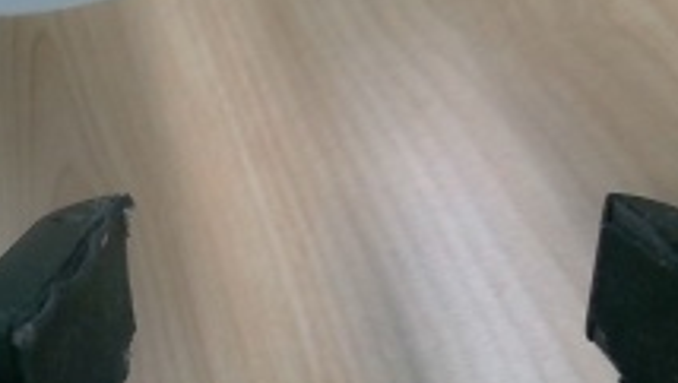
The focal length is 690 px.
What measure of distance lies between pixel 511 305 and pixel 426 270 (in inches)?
0.92

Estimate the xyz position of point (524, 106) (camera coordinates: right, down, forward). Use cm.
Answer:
(5.5, -2.5, 20.9)

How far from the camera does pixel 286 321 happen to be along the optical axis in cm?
17.9

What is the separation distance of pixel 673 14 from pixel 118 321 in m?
0.203

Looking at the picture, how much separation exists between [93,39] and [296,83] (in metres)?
0.074

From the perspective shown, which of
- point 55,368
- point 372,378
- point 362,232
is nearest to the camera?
point 55,368

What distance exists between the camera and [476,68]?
0.711ft

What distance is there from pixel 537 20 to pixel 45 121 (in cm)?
16.1

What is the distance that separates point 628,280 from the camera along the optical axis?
3.63 inches

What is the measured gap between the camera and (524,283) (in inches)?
7.15

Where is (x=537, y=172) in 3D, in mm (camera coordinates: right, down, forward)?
(56, -5, 198)

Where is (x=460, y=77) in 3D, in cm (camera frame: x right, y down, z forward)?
(3.7, -3.5, 21.5)

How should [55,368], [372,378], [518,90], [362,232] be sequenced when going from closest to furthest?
[55,368] < [372,378] < [362,232] < [518,90]

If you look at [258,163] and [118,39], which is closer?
[258,163]

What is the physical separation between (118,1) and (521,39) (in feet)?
0.451

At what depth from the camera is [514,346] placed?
0.173 metres

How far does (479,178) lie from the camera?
7.77 inches

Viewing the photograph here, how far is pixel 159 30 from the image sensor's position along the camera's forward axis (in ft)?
0.761

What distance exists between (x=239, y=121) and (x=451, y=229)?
7.2 centimetres

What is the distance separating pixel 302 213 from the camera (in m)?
0.195

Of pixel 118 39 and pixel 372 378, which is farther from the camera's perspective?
pixel 118 39

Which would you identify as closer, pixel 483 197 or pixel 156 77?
pixel 483 197

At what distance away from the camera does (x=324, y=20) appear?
0.230 metres
